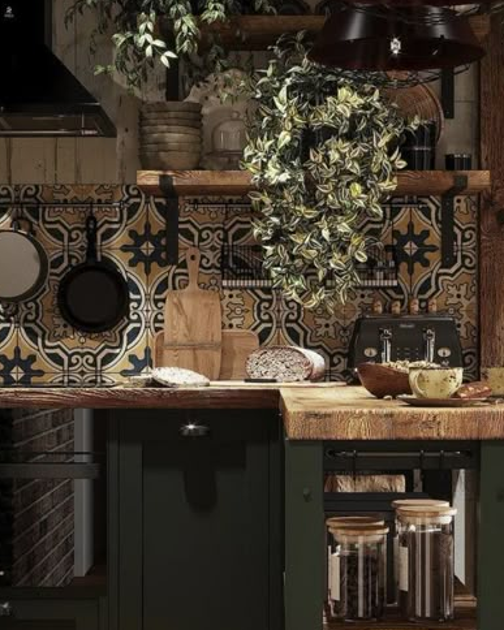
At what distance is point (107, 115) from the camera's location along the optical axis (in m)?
4.17

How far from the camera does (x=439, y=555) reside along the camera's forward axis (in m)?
2.32

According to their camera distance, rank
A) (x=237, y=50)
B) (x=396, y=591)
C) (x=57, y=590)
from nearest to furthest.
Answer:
(x=396, y=591) < (x=57, y=590) < (x=237, y=50)

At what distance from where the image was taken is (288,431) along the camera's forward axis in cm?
224

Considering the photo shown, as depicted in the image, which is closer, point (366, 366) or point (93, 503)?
point (366, 366)

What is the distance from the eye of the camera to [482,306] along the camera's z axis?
13.6 feet

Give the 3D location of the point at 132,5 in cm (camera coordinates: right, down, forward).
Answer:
(-41, -105, 397)

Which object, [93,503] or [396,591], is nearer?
[396,591]

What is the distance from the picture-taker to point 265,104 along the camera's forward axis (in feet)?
12.9

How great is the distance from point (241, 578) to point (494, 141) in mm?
1779

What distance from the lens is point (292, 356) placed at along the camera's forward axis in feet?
13.0

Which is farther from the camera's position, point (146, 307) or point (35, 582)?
point (146, 307)

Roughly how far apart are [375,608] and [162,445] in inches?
53.1

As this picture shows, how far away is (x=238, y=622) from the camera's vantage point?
356 cm

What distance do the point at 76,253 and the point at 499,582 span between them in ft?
7.91

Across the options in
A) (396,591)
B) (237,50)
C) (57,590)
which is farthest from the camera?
(237,50)

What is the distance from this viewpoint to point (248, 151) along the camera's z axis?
3.82 metres

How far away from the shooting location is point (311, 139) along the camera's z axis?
12.7 feet

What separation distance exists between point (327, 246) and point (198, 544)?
1054mm

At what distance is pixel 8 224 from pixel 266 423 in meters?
1.32

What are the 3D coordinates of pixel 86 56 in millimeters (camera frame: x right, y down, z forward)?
(-603, -943, 4262)

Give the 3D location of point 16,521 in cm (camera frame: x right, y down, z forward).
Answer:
(-71, 62, 356)

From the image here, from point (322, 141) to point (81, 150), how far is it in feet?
3.12
